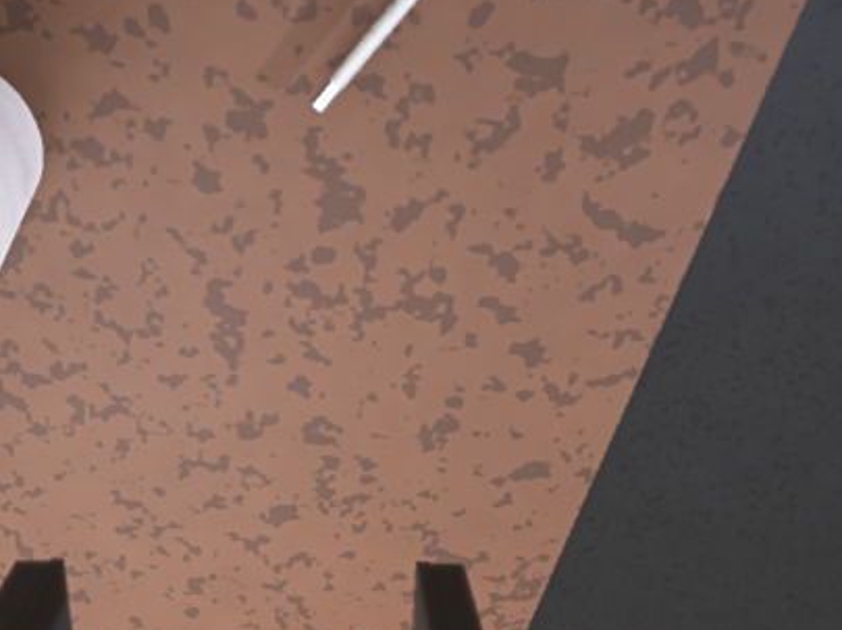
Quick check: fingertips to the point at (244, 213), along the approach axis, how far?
Approx. 222 mm
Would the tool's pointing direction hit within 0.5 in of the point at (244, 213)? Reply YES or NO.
NO
